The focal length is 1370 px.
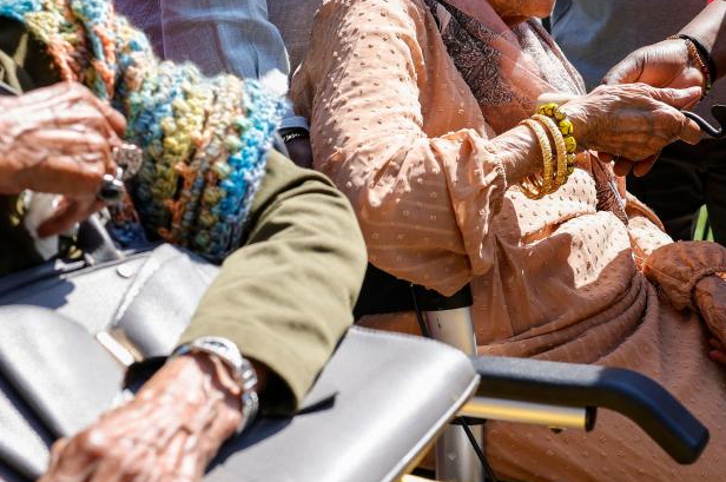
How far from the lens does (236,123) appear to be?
1.77 metres

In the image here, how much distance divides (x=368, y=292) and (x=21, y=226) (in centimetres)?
79

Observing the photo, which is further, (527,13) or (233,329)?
(527,13)

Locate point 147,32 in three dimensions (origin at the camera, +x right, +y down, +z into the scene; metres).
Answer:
(-0.46, -0.45, 2.98)

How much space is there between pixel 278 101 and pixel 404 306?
513 millimetres

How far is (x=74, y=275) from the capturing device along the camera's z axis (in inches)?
61.6

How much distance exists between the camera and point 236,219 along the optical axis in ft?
5.75

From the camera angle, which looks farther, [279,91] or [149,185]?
[279,91]

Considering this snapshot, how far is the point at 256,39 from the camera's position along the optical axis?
267cm

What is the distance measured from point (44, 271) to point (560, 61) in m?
1.47

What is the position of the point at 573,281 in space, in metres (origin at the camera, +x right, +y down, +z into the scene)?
(0.36, 0.07, 2.35)

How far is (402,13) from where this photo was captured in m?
2.41

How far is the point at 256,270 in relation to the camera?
64.8 inches

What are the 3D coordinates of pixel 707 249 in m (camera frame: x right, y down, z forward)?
(0.62, 0.02, 2.46)

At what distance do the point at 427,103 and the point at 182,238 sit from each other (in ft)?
2.59

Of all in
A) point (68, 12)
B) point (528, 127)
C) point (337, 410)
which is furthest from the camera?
point (528, 127)

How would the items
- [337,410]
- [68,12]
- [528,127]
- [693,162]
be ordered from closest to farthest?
[337,410], [68,12], [528,127], [693,162]

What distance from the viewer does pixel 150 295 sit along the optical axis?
5.19 ft

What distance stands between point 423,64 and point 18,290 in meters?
1.07

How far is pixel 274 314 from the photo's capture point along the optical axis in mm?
1580

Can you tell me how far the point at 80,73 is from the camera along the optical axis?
5.86ft

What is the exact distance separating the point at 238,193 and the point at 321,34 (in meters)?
0.74
